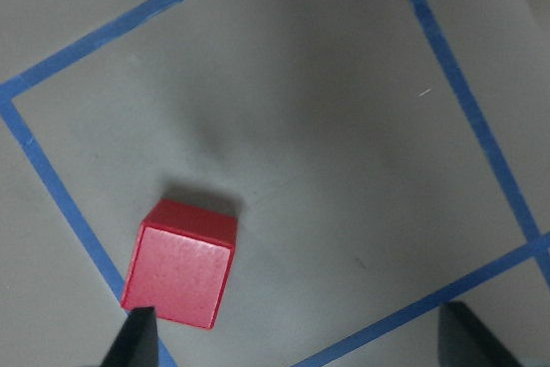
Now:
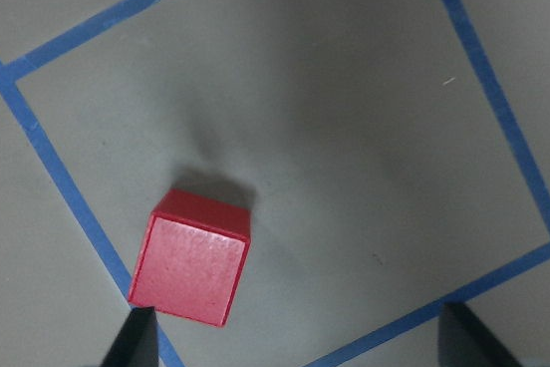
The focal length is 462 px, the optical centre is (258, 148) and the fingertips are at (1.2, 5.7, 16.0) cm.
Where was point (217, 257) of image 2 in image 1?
[204, 264]
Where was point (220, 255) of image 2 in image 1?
[207, 262]
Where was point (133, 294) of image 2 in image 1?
[125, 300]
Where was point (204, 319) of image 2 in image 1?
[193, 322]
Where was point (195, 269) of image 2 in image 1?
[184, 276]
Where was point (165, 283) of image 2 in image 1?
[156, 289]
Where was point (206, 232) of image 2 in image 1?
[194, 241]
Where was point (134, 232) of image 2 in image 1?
[127, 240]
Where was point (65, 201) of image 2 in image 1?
[61, 212]
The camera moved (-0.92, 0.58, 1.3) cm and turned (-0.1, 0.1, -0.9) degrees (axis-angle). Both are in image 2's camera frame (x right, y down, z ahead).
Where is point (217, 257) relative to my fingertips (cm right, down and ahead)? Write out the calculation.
Match in image 1: (204, 264)
Lens distortion: small
With the camera's turn undone = (204, 264) rotated by (0.1, -0.1, 0.9) degrees = (201, 262)
Parallax in x = 201 - 217 = -16 px
Pixels from centre = 201 - 258 = -57 px
Depth = (focal length · move right - pixels from centre · move ahead) / parallax = (462 · (-0.92) - (-57) · 1.3) / (-16) = (-425.04 - (-74.1)) / (-16) = -350.94 / (-16) = 21.9 cm
Right of the camera = (x - centre x) · depth / focal length = (217 - 258) · 21.9 / 462 = -1.9 cm
Down from the camera = (y - centre y) · depth / focal length = (257 - 148) · 21.9 / 462 = 5.2 cm
From the fingertips = (right, down, depth) - fingertips = (-1.9, 5.2, 21.9) - (1.2, 5.7, 16.0) = (-3.1, -0.5, 5.9) cm
Between the fingers? no
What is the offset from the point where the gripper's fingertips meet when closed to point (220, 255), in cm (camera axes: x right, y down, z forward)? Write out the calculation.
Match in image 1: (207, 262)
Lens distortion: small
With the camera's turn undone = (207, 262) rotated by (0.1, -0.1, 0.9) degrees = (204, 260)
Parallax in x = 204 - 220 = -16 px
Pixels from centre = 204 - 258 = -54 px
Depth = (focal length · move right - pixels from centre · move ahead) / parallax = (462 · (-0.92) - (-54) · 1.3) / (-16) = (-425.04 - (-70.2)) / (-16) = -354.84 / (-16) = 22.2 cm
Right of the camera = (x - centre x) · depth / focal length = (220 - 258) · 22.2 / 462 = -1.8 cm
Down from the camera = (y - centre y) · depth / focal length = (255 - 148) · 22.2 / 462 = 5.1 cm
From the fingertips = (right, down, depth) - fingertips = (-1.8, 5.1, 22.2) - (1.2, 5.7, 16.0) = (-3.0, -0.6, 6.2) cm
Between the fingers? no
